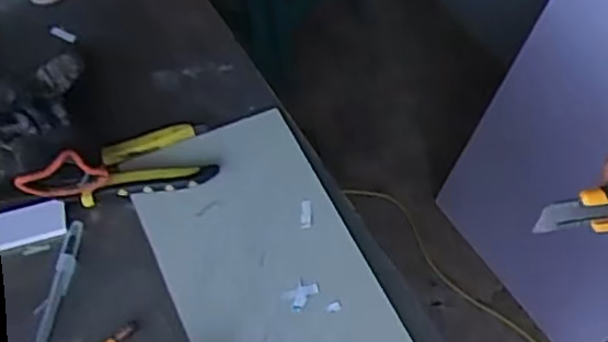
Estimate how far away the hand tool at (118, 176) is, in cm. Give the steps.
Opposite edges: (13, 180), (194, 138)
True size across the line of sight ≈ 14.4 cm
Apparent size = √((194 − 13)² + (180 − 138)²) = 186 px
Focal length ≈ 730 px
Depth = focal length × true size ÷ apparent size = 730 × 14.4 ÷ 186 = 56.5 cm
